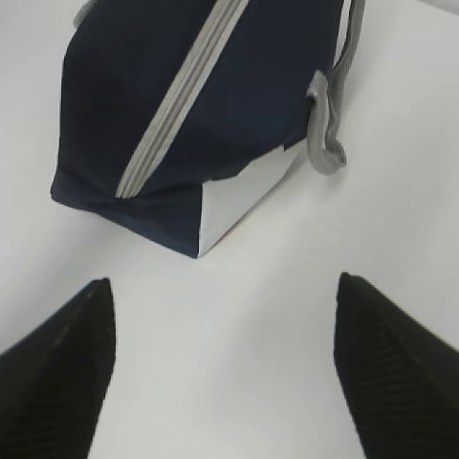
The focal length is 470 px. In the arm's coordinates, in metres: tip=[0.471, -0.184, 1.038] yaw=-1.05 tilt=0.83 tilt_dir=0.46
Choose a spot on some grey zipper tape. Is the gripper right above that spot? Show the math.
Grey zipper tape: pixel (326, 152)
Where the gripper would land: (195, 380)
Offset right in the picture ≈ 0.087 m
Offset up in the picture ≈ 0.146 m
Picture right, in the arm's axes = (cos(yaw), sin(yaw)) = (cos(-1.05), sin(-1.05)) = (0.498, -0.867)
Picture up, in the arm's axes = (-sin(yaw), cos(yaw)) = (0.867, 0.498)
Move = offset right × picture right + offset up × picture up = 0.087 × (0.498, -0.867) + 0.146 × (0.867, 0.498) = (0.170, -0.003) m
Goal = tip + move = (0.471, -0.184) + (0.170, -0.003) = (0.641, -0.187) m
Length of the move = √(0.170² + (-0.003)²) = 0.170 m
Lined up (within 0.02 m)? 0.170 ≥ 0.02, so no
